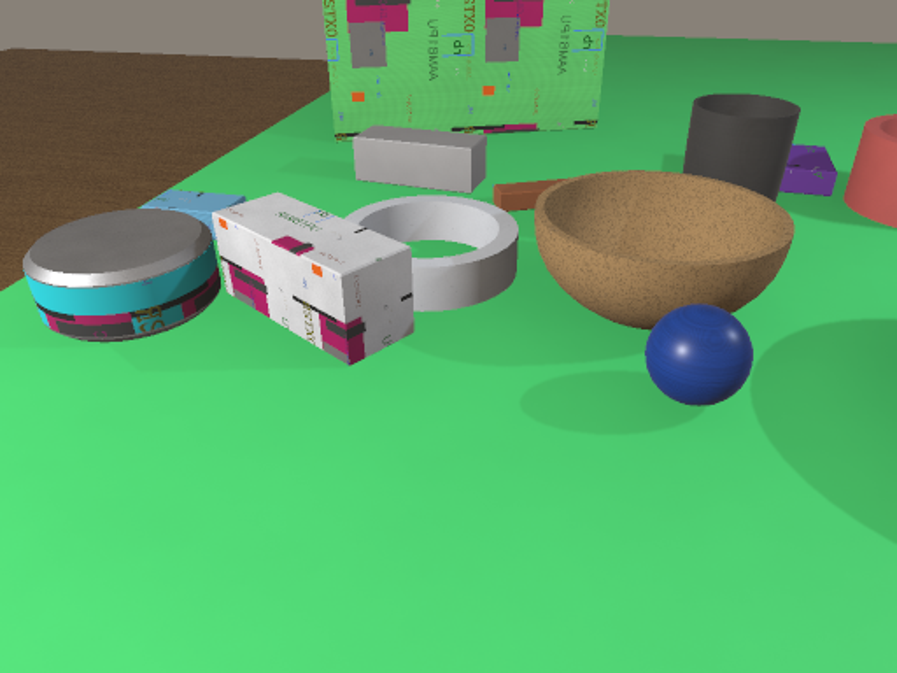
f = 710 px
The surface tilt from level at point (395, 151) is 88 deg.
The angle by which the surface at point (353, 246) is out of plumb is 90 deg.
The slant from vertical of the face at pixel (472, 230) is 0 deg.
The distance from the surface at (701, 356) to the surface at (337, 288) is 14.4 cm.
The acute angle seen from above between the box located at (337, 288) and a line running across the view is 44 deg.
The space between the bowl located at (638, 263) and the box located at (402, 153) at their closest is 11.4 cm.
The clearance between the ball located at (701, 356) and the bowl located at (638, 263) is 0.9 cm.
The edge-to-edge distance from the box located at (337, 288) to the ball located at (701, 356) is 10.4 cm.
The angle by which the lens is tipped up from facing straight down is 58 deg.
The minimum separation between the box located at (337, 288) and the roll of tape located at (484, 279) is 0.5 cm.
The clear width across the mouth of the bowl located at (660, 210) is 10.9 cm.
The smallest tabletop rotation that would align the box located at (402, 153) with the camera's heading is 70 deg.
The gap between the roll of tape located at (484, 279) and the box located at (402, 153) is 6.9 cm.
